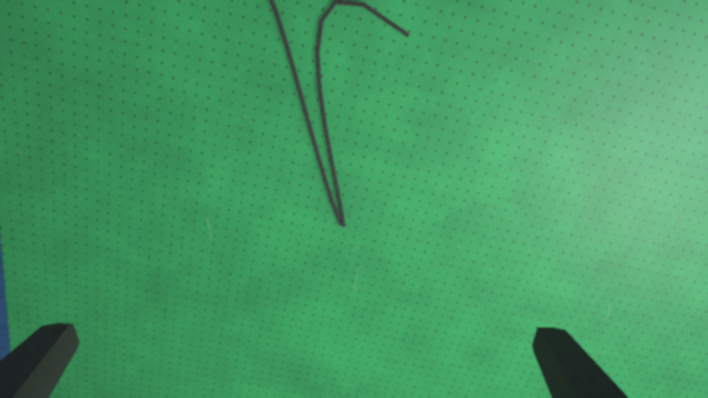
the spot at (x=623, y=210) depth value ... 39.0 centimeters
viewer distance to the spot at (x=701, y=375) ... 46.2 centimeters
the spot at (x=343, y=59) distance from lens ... 34.2 centimeters
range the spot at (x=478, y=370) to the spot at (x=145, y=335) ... 32.8 centimeters
